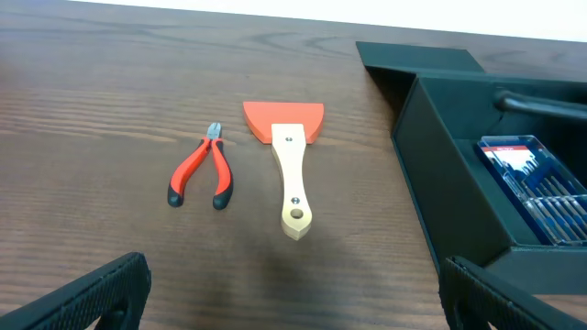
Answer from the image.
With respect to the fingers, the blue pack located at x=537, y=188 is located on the right.
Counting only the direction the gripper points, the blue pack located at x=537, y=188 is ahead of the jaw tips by 18 centimetres.
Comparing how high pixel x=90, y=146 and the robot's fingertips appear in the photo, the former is higher.
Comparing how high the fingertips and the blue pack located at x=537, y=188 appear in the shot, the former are lower.
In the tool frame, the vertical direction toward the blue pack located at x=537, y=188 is down.
